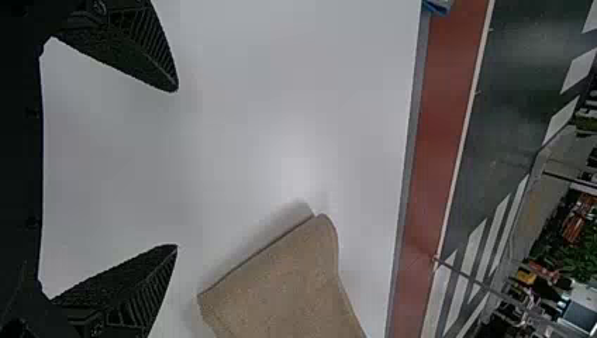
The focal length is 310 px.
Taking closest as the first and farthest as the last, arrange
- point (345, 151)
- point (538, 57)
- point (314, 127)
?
point (314, 127) → point (345, 151) → point (538, 57)

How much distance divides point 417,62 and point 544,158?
17.189 feet

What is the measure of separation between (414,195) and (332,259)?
2320 millimetres

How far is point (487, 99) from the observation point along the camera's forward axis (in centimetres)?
294.6

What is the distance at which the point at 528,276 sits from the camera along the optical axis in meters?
6.75

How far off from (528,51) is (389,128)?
3.92 metres

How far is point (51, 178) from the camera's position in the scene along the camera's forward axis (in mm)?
203

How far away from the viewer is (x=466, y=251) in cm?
420.5

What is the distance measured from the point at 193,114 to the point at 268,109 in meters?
0.07

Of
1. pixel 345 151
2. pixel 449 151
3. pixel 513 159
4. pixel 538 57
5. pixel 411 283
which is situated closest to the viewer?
pixel 345 151

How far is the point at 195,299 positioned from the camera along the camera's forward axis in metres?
0.32

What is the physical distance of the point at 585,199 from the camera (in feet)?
27.80

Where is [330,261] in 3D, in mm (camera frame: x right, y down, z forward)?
(42, 125, 408)

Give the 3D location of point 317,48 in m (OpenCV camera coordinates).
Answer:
(0.019, -0.123, 0.314)

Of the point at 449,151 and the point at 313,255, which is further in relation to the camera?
the point at 449,151

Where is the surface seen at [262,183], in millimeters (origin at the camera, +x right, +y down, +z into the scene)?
(-38, 17, 326)

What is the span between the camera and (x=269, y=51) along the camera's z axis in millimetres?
279

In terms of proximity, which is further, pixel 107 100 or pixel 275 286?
pixel 275 286

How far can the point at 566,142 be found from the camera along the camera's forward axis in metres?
6.45

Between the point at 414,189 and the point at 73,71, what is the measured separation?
2.57 metres

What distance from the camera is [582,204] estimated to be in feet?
27.73

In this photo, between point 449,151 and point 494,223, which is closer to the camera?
point 449,151

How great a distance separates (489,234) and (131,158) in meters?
5.60
